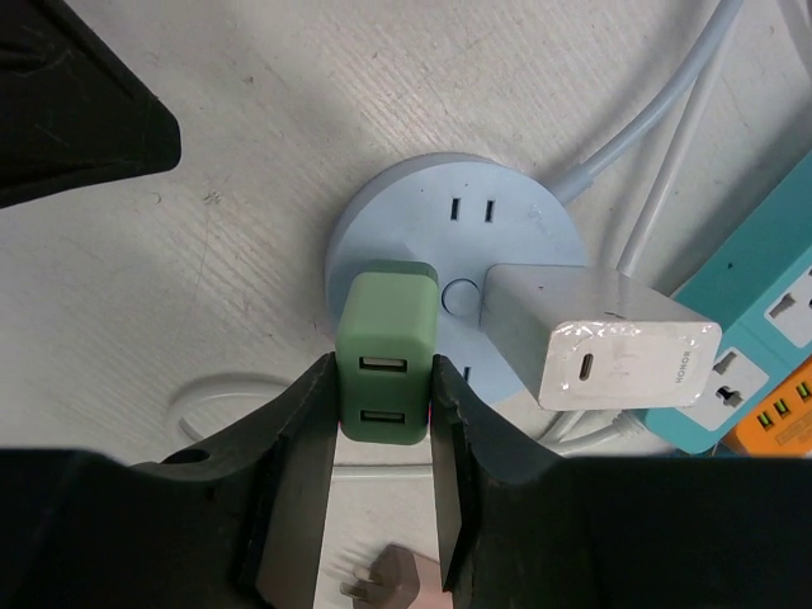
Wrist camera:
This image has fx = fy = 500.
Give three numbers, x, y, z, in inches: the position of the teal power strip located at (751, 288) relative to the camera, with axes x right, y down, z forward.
5.3, -0.4, 7.5
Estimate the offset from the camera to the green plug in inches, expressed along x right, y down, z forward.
-0.2, 0.2, 5.1
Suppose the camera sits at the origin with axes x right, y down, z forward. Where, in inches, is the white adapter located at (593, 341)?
2.0, 0.3, 5.4
